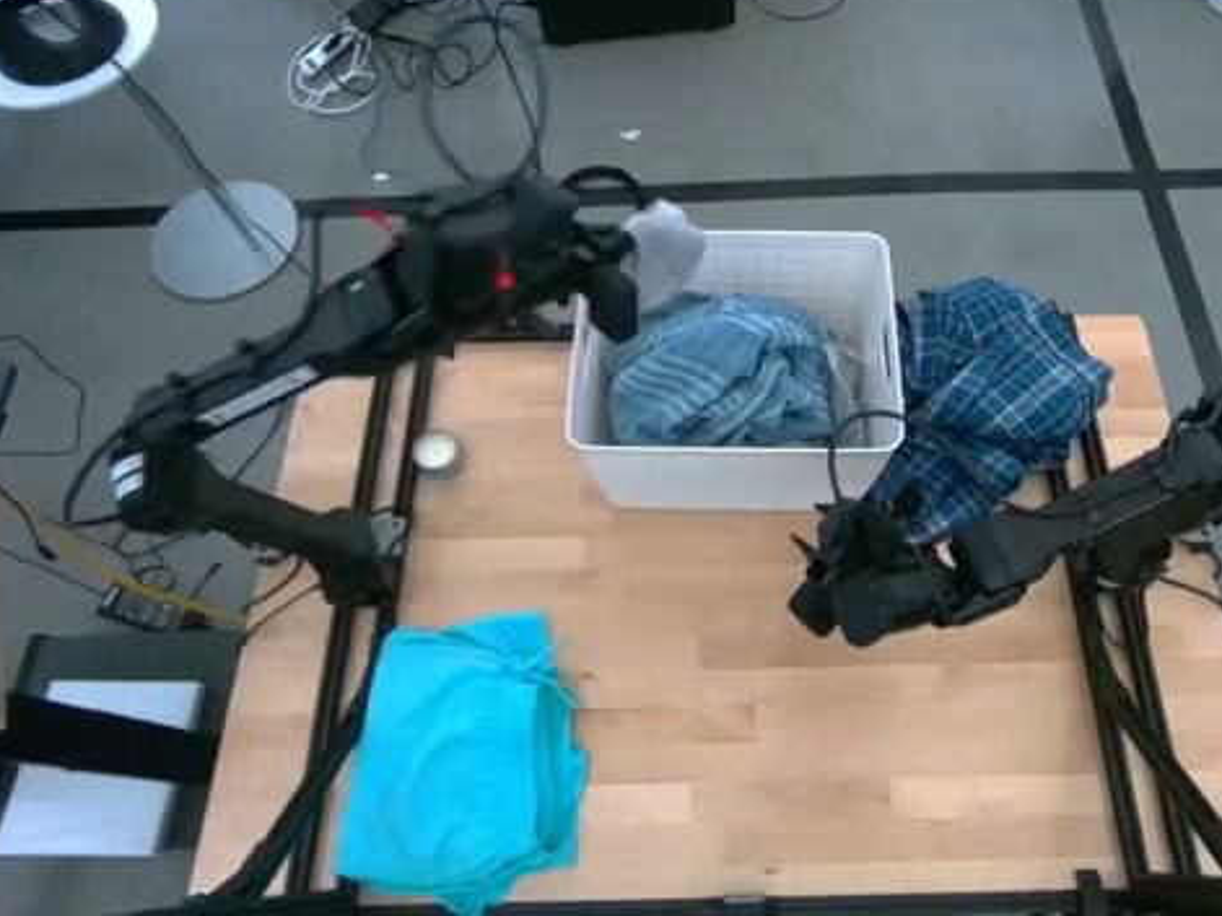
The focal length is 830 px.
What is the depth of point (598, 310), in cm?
69.1
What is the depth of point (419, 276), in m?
0.620
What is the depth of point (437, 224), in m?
0.590
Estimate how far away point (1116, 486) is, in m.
0.678
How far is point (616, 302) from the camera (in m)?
0.669
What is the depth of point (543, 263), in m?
0.677
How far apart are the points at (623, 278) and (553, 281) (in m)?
0.065
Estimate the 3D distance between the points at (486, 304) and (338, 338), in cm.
11.3
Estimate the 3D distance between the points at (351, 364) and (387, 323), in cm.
4.9
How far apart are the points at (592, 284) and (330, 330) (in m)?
0.203
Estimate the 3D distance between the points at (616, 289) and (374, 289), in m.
0.185
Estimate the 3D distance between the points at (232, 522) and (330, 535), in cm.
12.4
